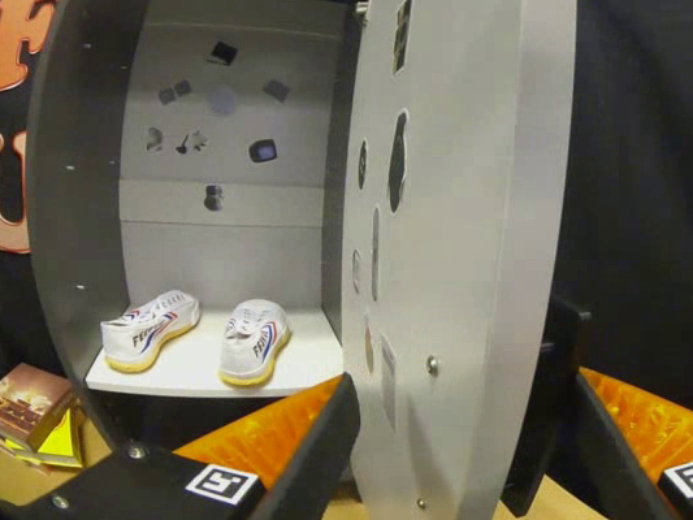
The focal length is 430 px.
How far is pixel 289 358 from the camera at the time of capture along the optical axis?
58.2 centimetres

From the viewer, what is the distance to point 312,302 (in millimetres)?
799

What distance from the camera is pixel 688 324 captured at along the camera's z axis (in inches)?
27.03

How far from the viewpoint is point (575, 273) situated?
982 mm

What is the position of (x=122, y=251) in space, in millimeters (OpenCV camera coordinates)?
(-405, -1, 690)

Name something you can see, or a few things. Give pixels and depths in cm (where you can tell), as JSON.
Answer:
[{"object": "cabinet shelf", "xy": [193, 373], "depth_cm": 50.6}, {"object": "door", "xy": [467, 148]}]

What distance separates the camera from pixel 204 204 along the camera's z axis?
0.709 meters

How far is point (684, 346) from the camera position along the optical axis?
0.696m

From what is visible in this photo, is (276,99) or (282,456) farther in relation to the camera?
(276,99)

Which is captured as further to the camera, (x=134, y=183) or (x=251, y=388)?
(x=134, y=183)

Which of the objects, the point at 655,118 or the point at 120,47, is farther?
the point at 655,118

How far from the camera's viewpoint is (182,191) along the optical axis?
0.694 meters

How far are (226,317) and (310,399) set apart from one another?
599mm

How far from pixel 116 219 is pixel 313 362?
422mm

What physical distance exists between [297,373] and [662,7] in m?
1.154

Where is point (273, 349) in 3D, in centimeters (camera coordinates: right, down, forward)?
(-10.1, 13.5, 55.3)

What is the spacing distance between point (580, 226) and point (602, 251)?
98 millimetres

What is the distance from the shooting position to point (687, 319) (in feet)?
2.266
